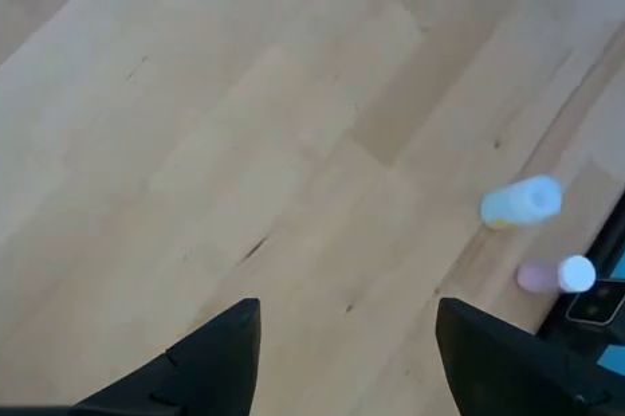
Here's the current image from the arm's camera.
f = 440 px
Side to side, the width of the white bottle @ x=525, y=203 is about 0.032 m.
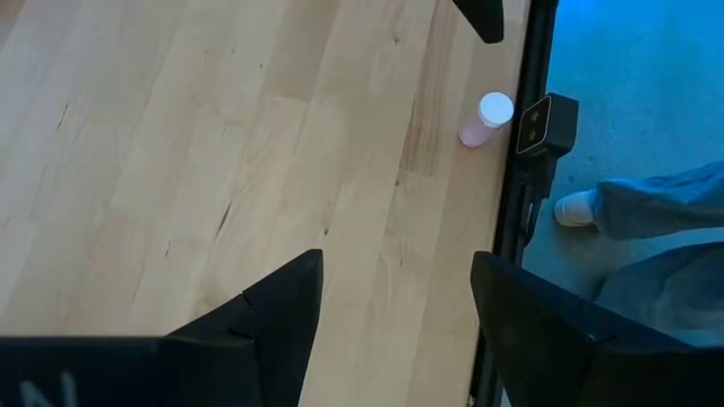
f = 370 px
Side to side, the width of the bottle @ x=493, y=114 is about 0.021 m.
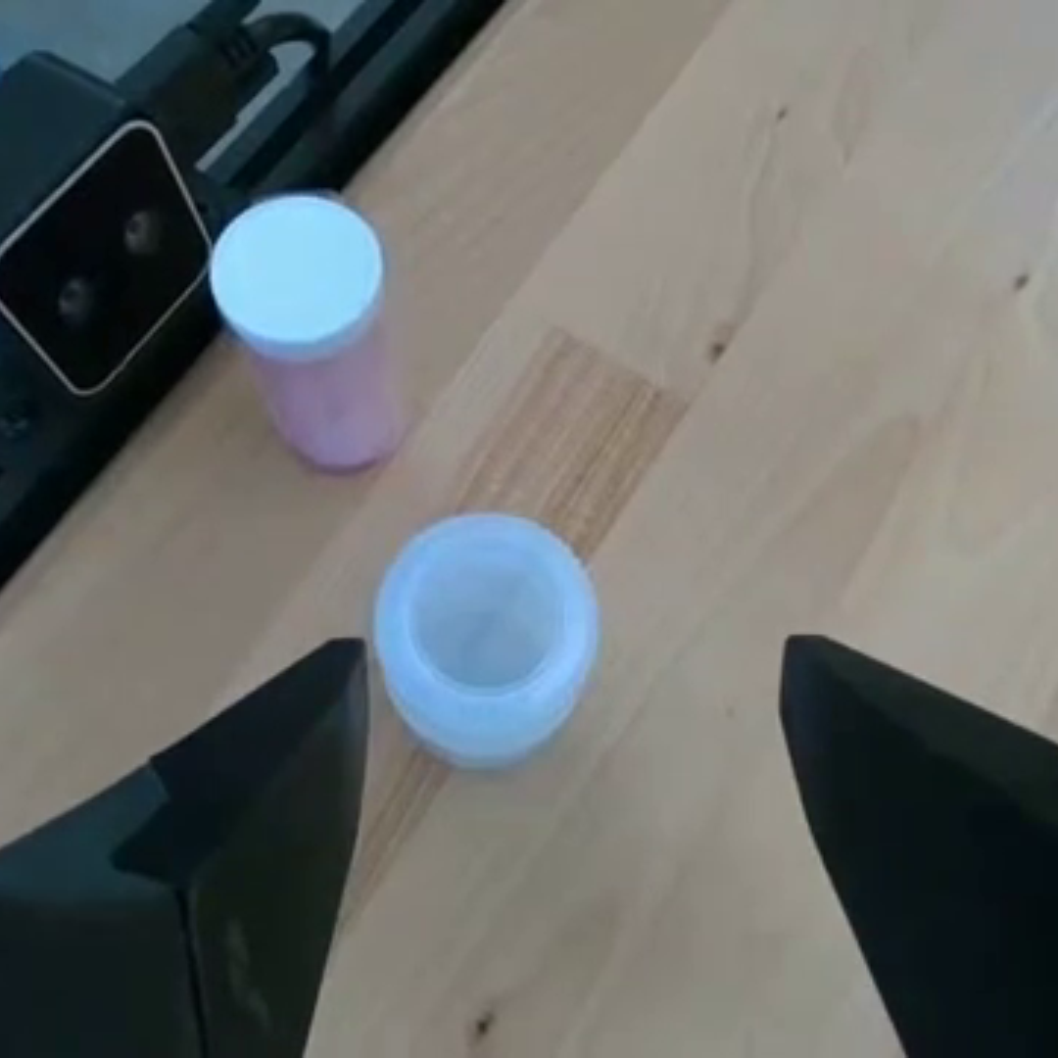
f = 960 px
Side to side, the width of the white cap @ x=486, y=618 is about 0.031 m.
